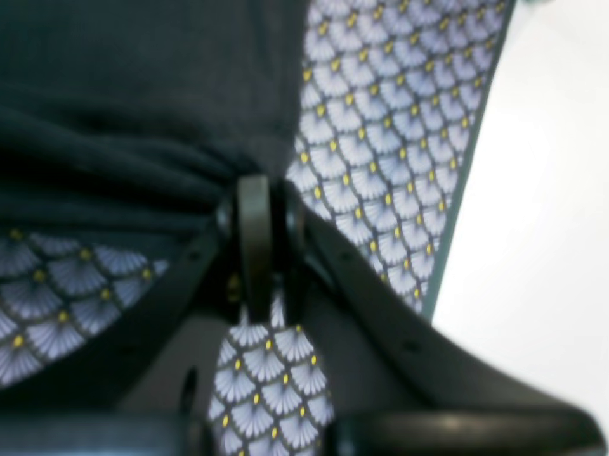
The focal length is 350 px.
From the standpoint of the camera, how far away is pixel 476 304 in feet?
1.099

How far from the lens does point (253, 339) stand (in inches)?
9.83

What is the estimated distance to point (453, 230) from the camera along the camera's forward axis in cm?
32.2

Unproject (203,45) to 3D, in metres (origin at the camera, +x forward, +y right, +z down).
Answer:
(0.219, -0.065, -0.118)

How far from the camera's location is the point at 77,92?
188mm

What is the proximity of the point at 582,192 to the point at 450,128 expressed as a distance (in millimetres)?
197

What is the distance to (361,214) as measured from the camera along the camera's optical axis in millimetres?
284

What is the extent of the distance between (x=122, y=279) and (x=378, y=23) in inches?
11.03

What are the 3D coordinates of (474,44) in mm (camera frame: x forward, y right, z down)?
(336, 156, -170)

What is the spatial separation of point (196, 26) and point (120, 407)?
9.34 inches

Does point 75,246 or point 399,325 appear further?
point 75,246

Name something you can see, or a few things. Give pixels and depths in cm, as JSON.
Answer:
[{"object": "T-shirt", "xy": [75, 107], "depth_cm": 18.6}]

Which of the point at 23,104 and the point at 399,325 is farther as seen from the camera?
the point at 23,104

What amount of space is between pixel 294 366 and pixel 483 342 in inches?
7.47

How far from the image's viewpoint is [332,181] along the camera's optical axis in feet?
0.905

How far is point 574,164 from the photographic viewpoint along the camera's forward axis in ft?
1.305

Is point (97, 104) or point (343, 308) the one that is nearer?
point (343, 308)

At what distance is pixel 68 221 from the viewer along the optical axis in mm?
182
